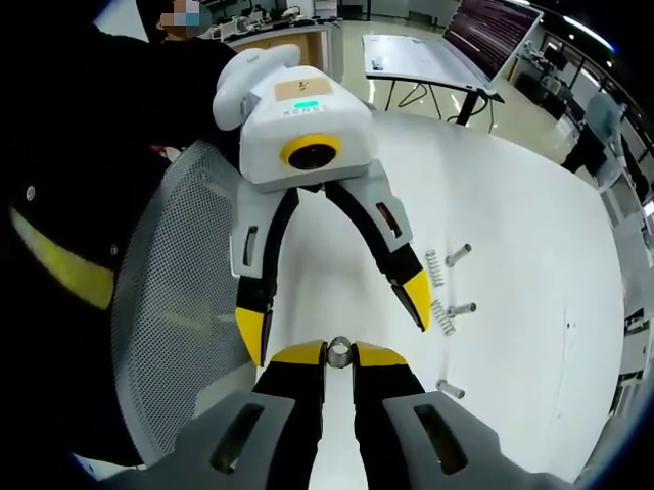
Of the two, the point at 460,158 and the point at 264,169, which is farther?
the point at 460,158

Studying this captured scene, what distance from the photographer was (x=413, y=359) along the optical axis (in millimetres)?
246

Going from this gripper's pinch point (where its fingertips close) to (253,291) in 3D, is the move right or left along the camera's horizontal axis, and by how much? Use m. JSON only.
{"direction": "left", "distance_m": 0.058}

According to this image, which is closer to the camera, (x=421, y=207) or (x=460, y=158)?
(x=421, y=207)

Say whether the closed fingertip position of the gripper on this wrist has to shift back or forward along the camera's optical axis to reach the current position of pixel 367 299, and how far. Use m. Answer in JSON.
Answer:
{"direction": "forward", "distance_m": 0.154}

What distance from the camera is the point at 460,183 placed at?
34.4 cm

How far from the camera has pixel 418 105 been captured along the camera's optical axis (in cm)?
154.7

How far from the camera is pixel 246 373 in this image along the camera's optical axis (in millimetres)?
258

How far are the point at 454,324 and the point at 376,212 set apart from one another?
8.72 inches

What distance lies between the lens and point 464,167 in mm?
358

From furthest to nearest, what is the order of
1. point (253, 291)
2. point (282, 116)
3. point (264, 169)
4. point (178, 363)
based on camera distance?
point (178, 363), point (253, 291), point (264, 169), point (282, 116)

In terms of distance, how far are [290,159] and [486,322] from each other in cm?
33.2

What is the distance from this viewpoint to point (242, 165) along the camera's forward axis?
9.9cm

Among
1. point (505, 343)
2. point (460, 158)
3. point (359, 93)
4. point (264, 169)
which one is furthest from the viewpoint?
point (359, 93)

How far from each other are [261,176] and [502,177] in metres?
0.488

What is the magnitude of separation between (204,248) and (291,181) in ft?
0.587

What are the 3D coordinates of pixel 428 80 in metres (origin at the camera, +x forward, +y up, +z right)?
(0.275, 0.309, 0.170)

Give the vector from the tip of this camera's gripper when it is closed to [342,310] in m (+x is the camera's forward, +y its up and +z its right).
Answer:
(0.150, -0.018, 0.006)

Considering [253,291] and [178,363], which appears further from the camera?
[178,363]

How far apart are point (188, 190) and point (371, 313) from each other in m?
0.275

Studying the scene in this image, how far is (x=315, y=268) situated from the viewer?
0.298 meters

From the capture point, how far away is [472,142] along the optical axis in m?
0.389

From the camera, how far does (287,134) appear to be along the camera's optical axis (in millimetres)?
78

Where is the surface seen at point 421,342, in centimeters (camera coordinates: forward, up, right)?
(25.3, -12.4, 11.5)

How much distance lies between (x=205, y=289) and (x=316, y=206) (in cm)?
20.4

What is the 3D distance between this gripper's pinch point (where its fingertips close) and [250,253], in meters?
0.085

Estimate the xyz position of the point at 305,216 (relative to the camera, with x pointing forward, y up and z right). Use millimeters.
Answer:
(330, 51, -47)
